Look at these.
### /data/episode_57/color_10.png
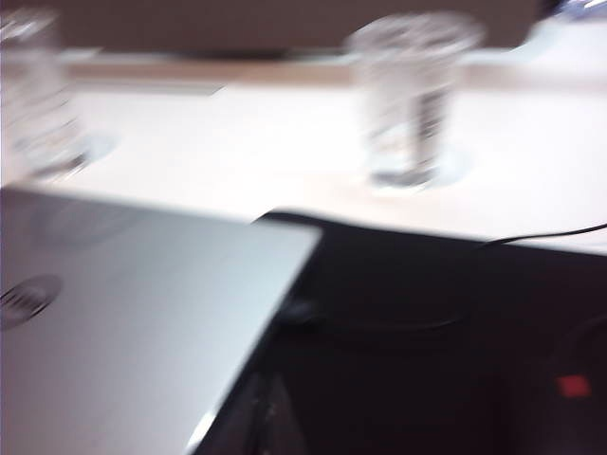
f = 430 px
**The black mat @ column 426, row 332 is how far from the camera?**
~252 mm

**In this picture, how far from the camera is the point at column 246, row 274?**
~281 mm

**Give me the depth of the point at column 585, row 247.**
~307 mm

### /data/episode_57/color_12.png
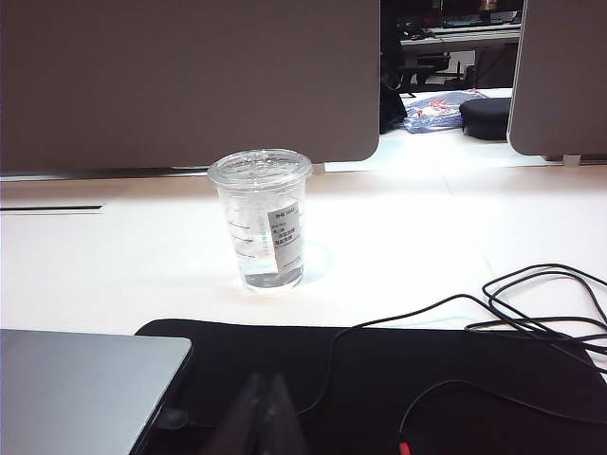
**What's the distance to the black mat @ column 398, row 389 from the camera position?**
~300 mm

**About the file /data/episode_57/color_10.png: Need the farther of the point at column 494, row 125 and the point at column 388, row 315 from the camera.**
the point at column 494, row 125

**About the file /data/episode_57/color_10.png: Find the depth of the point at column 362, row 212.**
~367 mm

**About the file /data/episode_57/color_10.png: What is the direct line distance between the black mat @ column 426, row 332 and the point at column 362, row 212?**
~139 mm

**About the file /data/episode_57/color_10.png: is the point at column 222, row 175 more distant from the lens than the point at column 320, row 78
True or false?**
false

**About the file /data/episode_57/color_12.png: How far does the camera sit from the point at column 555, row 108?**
~655 mm

